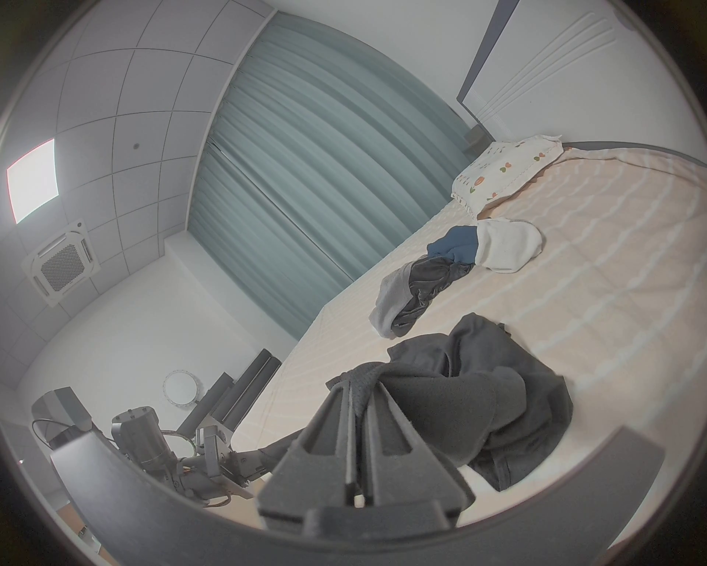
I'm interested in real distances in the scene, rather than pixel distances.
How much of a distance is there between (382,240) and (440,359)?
154.8 cm

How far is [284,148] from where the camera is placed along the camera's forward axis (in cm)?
151.3

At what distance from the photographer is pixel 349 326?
879 millimetres

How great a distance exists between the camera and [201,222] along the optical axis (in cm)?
237.4

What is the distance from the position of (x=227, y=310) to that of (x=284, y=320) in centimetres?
88.8

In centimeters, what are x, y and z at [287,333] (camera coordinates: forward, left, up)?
(300.2, 107.3, -82.0)

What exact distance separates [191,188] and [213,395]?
9.186 ft

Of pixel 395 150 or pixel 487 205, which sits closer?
pixel 487 205

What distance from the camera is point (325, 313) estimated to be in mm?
1590

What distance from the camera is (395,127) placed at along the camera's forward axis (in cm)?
119.9

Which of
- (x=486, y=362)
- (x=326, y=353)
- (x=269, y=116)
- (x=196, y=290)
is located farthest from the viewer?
(x=196, y=290)

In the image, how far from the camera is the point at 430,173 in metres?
1.305

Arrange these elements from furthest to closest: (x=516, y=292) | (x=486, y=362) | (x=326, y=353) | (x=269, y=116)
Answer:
1. (x=269, y=116)
2. (x=326, y=353)
3. (x=516, y=292)
4. (x=486, y=362)

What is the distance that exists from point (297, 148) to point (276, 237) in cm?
98.8

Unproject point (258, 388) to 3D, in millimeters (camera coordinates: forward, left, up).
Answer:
(2239, 1282, -1422)

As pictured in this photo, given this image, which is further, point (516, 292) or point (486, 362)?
point (516, 292)

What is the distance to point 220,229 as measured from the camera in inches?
90.50

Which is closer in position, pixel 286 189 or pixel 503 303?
pixel 503 303

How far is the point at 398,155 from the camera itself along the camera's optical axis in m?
1.306

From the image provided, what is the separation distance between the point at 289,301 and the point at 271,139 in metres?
1.973

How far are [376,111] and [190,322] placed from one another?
3.444 m

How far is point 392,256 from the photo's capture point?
4.181 ft

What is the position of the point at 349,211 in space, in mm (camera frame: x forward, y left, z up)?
(1669, 29, 650)
